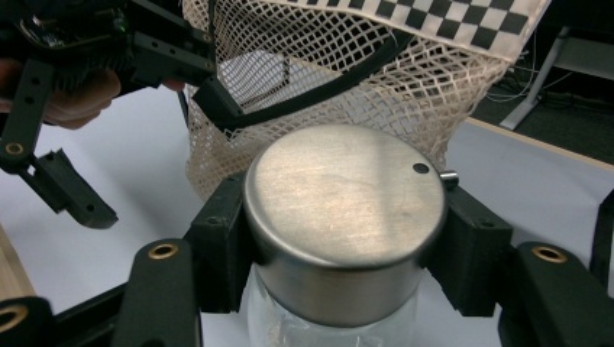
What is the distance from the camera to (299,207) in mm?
69

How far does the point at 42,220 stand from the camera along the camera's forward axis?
312mm

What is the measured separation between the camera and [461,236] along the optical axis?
71 millimetres

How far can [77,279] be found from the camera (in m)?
0.26

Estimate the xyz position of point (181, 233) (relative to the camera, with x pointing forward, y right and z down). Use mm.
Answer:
(301, -119, 57)

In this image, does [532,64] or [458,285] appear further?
[532,64]

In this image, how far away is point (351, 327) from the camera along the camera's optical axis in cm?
7.5

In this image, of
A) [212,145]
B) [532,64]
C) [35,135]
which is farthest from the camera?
[532,64]

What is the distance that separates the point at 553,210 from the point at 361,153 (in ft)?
1.15

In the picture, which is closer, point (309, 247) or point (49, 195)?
point (309, 247)

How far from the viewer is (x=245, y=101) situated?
0.920 ft

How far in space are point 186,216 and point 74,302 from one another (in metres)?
0.11

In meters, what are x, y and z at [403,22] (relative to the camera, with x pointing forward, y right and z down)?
(0.156, 0.049, -0.076)

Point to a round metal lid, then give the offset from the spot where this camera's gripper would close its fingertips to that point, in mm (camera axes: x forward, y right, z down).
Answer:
(345, 195), offset (-41, 0, -3)

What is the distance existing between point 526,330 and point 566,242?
1.022 ft

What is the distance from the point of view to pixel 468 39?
141 mm

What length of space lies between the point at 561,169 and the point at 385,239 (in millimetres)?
428

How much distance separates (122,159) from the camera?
0.39 meters
